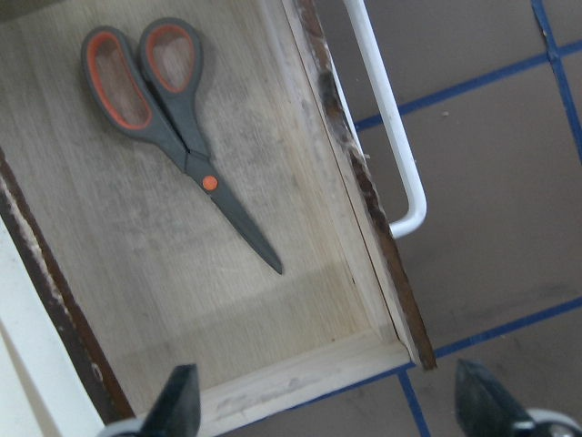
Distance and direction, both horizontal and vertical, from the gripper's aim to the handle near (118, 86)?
Translate 129 mm to the left and 133 mm up.
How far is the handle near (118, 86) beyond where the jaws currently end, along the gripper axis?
About 133 mm, forward only.
